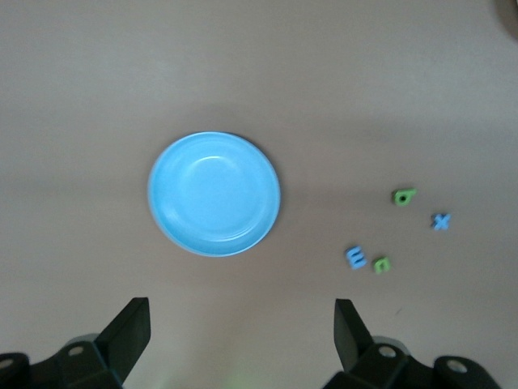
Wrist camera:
Question: how much further forward from the jaw tips to the blue plate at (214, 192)
Answer in meters. Just the number.
Answer: 0.340

Question: lateral offset of the blue plate from the end effector's fingertips. Answer in meters.
Answer: 0.064 to the left

